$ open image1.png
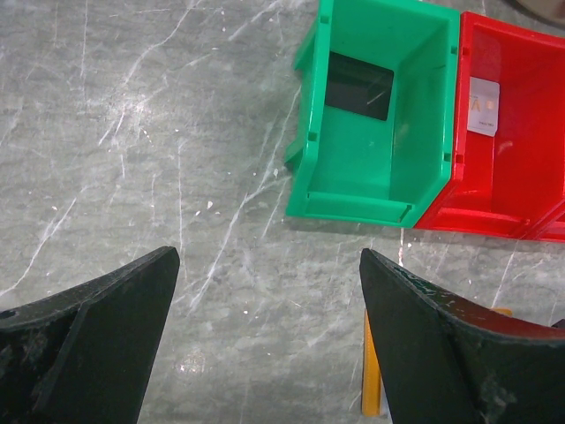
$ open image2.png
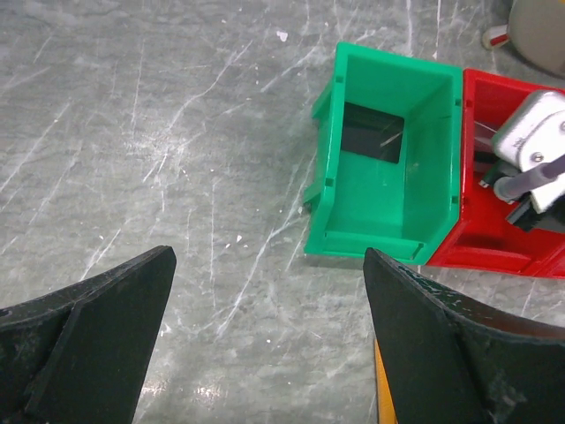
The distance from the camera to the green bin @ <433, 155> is 12.7 inches.
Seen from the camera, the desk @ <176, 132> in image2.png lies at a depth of 13.4 inches.
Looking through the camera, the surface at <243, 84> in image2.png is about 14.1 inches away.
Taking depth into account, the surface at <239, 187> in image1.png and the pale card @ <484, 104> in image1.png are 10.9 inches apart.
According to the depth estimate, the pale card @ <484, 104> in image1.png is 14.4 inches from the camera.
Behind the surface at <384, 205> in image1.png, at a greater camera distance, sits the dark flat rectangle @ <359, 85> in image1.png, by 1.8 inches.
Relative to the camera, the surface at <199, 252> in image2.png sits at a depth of 13.0 inches.
